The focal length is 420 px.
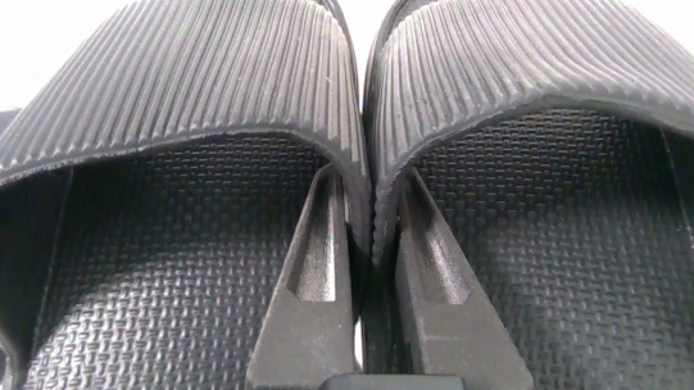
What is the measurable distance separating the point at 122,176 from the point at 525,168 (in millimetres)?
115

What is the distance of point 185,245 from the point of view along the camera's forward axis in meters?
0.112

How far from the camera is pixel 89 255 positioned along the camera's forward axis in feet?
0.358

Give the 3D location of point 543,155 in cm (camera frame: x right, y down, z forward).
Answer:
(5.8, -1.2, 12.4)

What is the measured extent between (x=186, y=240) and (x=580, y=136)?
11.8cm

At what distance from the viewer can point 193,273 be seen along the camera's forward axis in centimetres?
10.8

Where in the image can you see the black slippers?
(209, 107)

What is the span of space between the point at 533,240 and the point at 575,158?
0.099 ft

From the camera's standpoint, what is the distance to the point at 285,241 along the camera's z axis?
11.4 cm

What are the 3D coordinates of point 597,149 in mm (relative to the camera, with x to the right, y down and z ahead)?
(74, -14, 125)

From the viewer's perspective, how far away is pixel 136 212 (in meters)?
0.113

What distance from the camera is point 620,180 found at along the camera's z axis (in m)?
0.122

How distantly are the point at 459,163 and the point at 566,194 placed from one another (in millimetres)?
32

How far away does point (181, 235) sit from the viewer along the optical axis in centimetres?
11.3

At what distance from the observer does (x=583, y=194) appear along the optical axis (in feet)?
0.398
